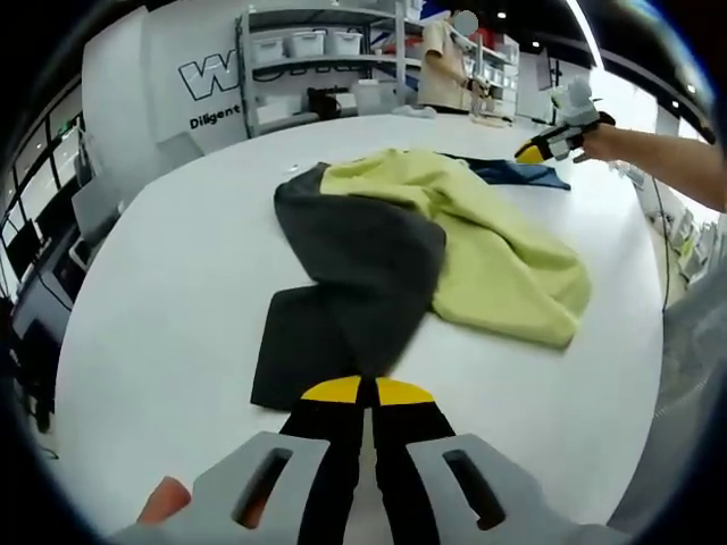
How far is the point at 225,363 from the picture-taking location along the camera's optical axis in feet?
0.426

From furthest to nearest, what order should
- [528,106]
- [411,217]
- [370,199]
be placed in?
[528,106], [370,199], [411,217]

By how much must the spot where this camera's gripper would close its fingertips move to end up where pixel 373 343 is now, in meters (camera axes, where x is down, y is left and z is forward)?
(-0.009, -0.005, 0.012)

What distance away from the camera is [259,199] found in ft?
0.996

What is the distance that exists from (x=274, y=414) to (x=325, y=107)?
225.6 centimetres

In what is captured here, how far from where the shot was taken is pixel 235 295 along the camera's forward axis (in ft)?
0.570

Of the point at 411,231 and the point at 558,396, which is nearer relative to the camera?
the point at 558,396

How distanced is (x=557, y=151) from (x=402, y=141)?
36.1 centimetres

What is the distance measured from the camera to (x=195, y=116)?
1.487 meters

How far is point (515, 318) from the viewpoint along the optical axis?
138 millimetres

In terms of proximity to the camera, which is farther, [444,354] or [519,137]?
[519,137]

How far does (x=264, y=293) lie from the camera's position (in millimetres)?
175

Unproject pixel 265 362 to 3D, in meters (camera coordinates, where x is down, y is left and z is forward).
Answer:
(0.054, 0.062, 0.128)

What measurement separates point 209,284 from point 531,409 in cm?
26.2

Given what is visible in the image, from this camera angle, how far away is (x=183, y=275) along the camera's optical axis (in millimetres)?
194

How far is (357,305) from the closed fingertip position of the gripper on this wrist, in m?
0.042

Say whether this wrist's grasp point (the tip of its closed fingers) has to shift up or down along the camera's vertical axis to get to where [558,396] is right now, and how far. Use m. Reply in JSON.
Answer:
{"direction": "down", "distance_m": 0.028}

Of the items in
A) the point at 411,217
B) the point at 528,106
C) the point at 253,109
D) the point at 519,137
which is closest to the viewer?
the point at 411,217

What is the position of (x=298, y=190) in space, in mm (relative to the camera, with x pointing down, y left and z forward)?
(-96, 83, 263)

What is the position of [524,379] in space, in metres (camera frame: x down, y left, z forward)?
(0.066, -0.095, 0.115)

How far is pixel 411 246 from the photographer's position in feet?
0.564

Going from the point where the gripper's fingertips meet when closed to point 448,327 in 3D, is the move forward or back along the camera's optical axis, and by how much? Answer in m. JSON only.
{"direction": "forward", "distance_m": 0.024}

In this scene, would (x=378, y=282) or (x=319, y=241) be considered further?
(x=319, y=241)

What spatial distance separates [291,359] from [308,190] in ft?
0.681

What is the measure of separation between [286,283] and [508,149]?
26.95 inches

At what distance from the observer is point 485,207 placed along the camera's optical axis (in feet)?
0.690

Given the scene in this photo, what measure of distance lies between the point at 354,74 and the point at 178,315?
10.165 feet
